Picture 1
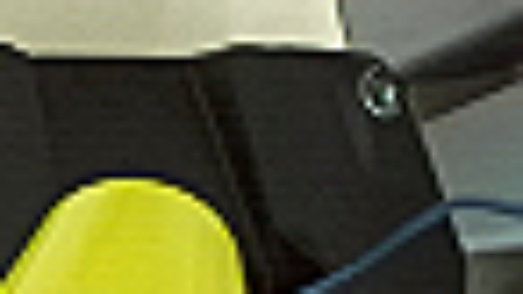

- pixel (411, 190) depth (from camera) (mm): 702
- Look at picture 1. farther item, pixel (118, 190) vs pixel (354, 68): pixel (354, 68)
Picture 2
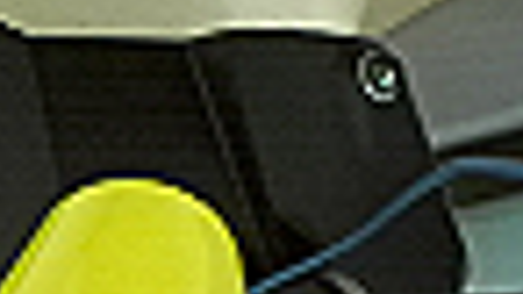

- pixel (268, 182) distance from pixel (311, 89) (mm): 122
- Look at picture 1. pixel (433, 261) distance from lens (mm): 678
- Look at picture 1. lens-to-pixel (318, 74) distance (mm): 694
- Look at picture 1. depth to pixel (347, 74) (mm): 713
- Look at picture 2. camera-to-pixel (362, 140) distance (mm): 680
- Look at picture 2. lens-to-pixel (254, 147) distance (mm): 599
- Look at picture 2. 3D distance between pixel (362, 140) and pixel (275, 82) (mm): 108
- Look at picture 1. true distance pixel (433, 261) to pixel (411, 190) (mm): 76
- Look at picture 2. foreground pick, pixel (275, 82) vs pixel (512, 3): pixel (275, 82)
